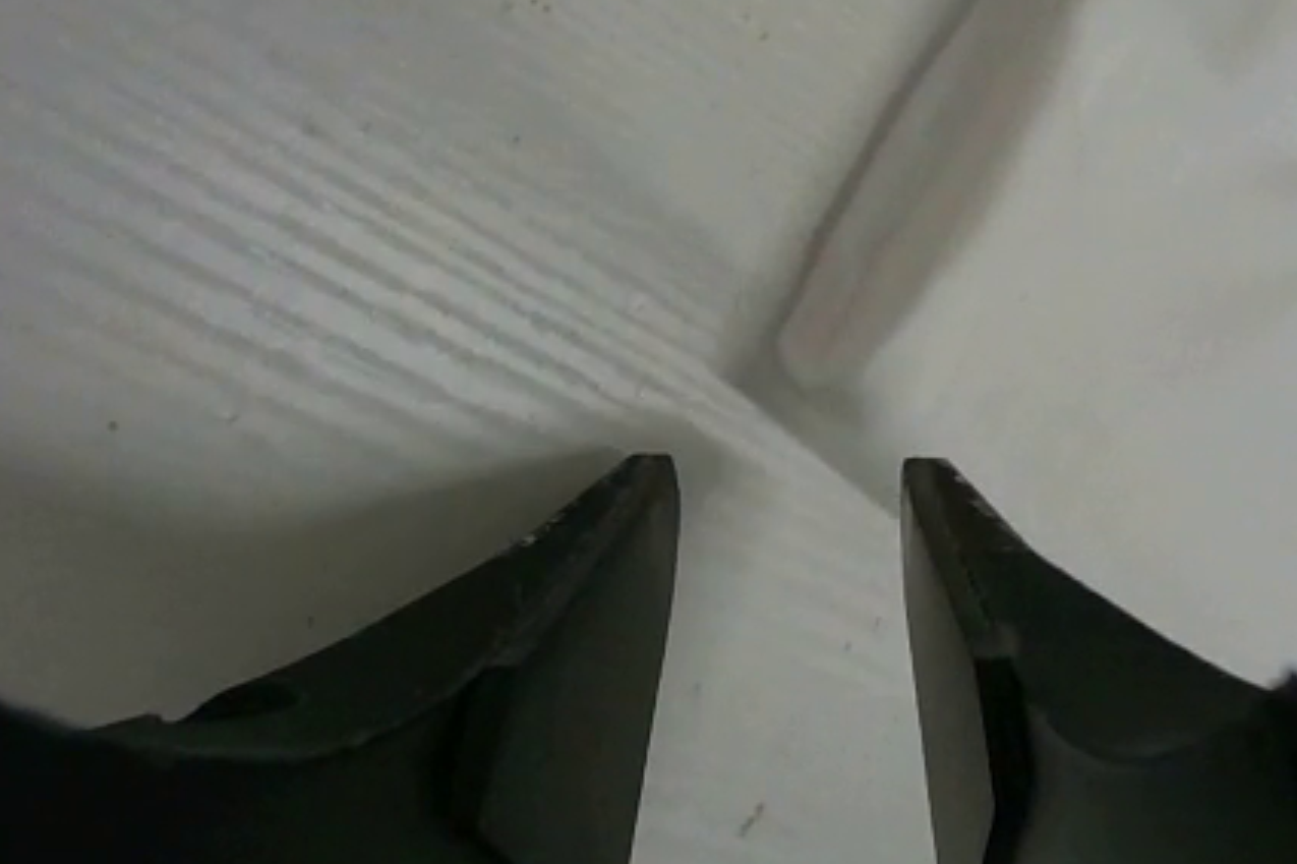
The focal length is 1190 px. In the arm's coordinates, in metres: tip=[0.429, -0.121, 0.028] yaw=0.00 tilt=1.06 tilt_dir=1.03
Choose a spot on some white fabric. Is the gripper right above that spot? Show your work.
White fabric: pixel (1222, 251)
Where the gripper would land: (710, 474)
Offset right in the picture ≈ 0.127 m
Offset up in the picture ≈ 0.033 m
Picture right, in the arm's axes = (cos(yaw), sin(yaw)) = (cos(0.00), sin(0.00)) = (1.000, 0.000)
Picture up, in the arm's axes = (-sin(yaw), cos(yaw)) = (0.000, 1.000)
Move = offset right * picture right + offset up * picture up = 0.127 * (1.000, 0.000) + 0.033 * (0.000, 1.000) = (0.127, 0.033) m
Target = tip + move = (0.429, -0.121) + (0.127, 0.033) = (0.556, -0.088) m
Distance to move = sqrt(0.127^2 + 0.033^2) = 0.131 m
Lined up (within 0.02 m)? 0.131 >= 0.02, so no
